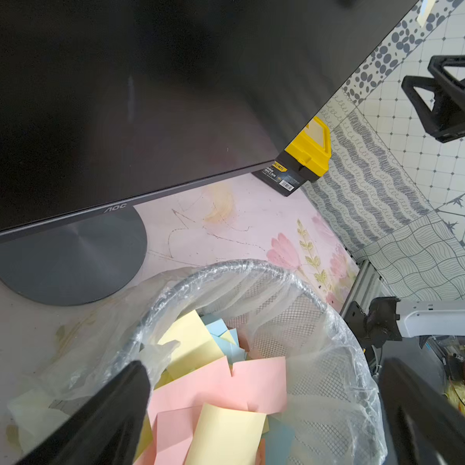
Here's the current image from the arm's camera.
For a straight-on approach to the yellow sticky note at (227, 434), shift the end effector 3.4 cm left and 17.4 cm down.
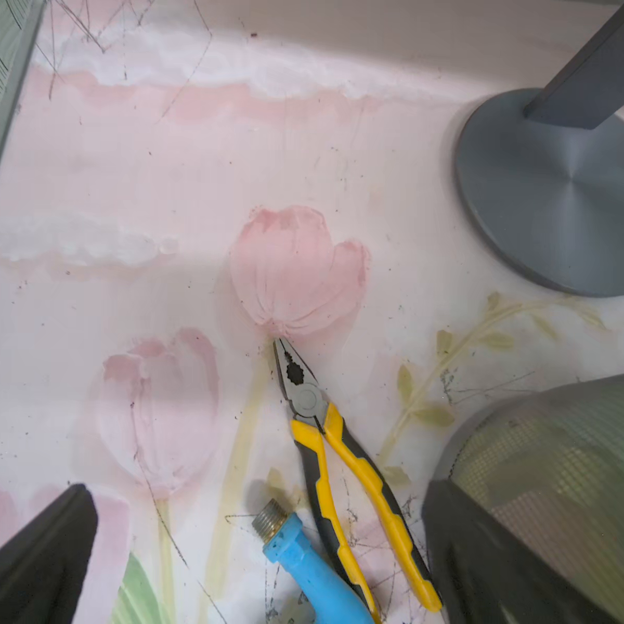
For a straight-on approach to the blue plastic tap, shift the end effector 2.2 cm right and 12.3 cm down.
